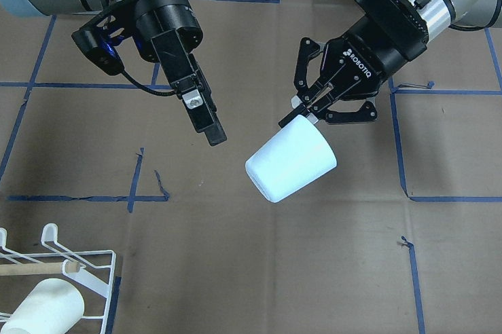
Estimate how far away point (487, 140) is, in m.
0.94
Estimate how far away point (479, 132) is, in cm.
94.3
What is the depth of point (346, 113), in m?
0.54
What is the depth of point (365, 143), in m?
0.92
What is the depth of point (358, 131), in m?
0.93
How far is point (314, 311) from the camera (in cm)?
76.2
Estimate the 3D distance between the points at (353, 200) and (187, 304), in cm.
33.1
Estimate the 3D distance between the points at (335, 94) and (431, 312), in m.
0.44
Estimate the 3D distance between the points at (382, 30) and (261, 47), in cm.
53.4
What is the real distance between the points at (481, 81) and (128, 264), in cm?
76.8
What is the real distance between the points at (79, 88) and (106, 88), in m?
0.06
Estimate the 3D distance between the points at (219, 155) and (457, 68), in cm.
53.9
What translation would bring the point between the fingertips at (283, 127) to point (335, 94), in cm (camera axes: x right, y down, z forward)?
6.0, -3.9, -1.6
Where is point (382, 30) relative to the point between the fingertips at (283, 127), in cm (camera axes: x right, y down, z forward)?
11.1, -10.7, -3.1
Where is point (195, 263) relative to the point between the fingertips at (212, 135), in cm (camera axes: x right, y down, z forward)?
-8.3, 21.8, 25.9
